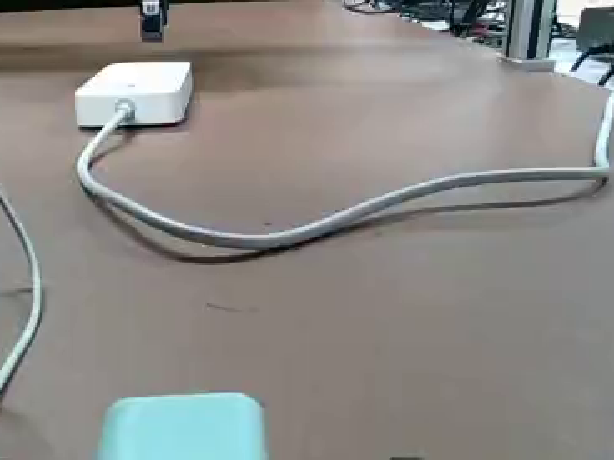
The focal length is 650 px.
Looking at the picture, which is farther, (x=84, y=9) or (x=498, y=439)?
(x=84, y=9)

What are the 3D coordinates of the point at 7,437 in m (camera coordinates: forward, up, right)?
(0.183, -0.062, -0.089)

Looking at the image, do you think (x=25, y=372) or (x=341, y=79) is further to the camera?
(x=341, y=79)

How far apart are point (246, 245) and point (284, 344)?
3.05 inches

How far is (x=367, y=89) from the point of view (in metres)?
0.661

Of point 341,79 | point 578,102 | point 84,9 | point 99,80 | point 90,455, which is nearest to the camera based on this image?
point 90,455

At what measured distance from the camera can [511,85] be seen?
67.2 cm

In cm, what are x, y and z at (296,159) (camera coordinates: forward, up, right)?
(43.9, 4.8, -0.8)

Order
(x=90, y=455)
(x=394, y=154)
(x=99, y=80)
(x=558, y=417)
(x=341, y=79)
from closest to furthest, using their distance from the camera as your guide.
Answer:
(x=90, y=455) → (x=558, y=417) → (x=394, y=154) → (x=99, y=80) → (x=341, y=79)

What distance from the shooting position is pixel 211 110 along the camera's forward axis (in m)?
0.572

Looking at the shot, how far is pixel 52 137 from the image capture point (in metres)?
0.496

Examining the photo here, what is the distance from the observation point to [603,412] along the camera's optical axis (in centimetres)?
20.3

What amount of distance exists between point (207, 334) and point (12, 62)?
77.1 centimetres

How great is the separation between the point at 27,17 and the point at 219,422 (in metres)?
1.550

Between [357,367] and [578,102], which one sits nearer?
[357,367]

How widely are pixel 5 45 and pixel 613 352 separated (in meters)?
1.060

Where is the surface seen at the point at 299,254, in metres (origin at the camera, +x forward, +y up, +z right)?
(0.303, -0.011, -0.004)

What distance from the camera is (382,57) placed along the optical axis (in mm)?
844

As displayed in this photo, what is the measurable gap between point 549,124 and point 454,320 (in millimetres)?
330

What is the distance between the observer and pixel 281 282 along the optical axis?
0.907ft

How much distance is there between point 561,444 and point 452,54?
747 mm

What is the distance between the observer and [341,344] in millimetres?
234

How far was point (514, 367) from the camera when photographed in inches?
8.81
